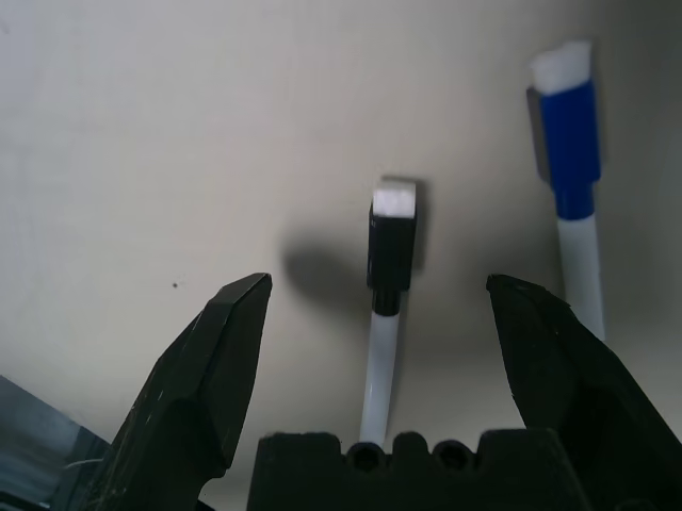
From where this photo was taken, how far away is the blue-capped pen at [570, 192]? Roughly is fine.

103 mm.

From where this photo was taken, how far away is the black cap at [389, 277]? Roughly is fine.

122 mm.

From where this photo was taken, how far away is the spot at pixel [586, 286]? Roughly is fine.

119 mm.

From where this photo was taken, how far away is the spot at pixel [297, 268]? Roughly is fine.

133 mm.

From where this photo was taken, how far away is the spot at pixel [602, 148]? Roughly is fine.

104 mm.

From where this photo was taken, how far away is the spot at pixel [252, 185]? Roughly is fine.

121 mm.

